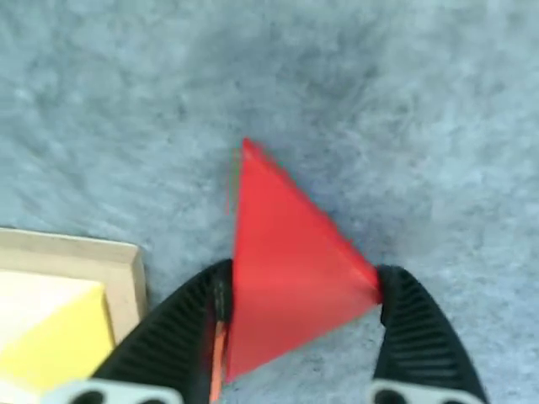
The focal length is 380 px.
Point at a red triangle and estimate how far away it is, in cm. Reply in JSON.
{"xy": [301, 282], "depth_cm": 10.6}
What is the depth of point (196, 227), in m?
0.109
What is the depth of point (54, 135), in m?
0.094
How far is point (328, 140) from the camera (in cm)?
9.2
